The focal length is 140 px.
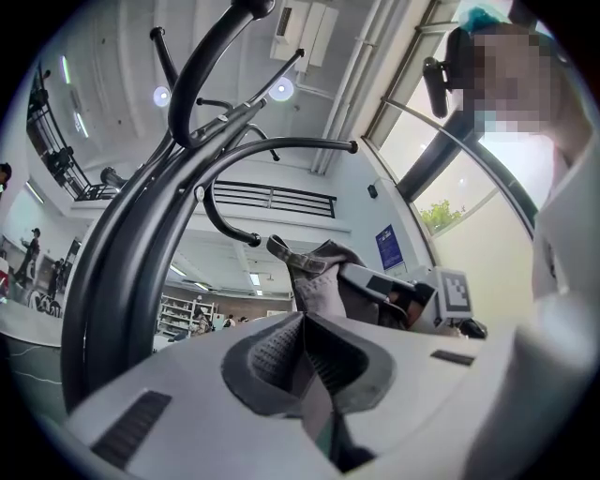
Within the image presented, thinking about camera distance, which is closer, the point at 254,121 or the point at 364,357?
the point at 364,357

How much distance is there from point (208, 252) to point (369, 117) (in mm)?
4806

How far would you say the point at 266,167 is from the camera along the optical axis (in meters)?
3.36

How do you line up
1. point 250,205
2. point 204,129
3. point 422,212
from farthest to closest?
point 250,205 > point 422,212 > point 204,129

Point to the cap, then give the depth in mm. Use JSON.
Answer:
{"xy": [313, 277], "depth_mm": 175}

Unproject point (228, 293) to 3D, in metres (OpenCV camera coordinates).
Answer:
(-2.697, 1.921, 4.663)

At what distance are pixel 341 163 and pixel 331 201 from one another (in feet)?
3.05

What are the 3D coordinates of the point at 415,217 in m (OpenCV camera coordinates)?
(1.346, -0.290, 1.410)

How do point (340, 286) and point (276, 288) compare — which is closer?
point (340, 286)

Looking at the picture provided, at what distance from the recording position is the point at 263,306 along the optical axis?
464.7 cm

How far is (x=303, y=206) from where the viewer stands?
112.05 inches

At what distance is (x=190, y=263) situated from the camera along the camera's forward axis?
351.2cm

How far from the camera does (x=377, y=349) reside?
5.1 cm

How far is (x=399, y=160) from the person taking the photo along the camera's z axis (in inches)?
73.93

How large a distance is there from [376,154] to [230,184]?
2.95 metres

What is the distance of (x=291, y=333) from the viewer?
0.09 m

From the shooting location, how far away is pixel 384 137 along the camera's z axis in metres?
2.18

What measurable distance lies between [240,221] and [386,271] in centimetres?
216.2
